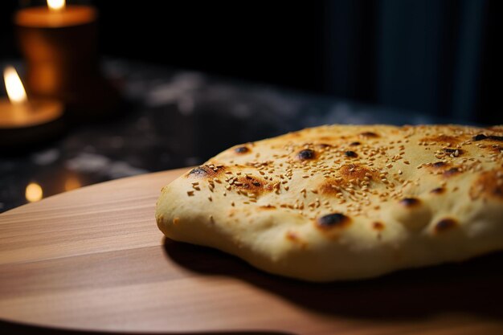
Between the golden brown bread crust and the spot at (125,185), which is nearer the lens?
the golden brown bread crust
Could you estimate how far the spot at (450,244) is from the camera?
around 432 mm
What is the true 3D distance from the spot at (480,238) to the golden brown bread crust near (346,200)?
around 72 mm
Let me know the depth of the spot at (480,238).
around 430 mm
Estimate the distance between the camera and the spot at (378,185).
around 475 mm
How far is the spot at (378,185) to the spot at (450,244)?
around 59 mm
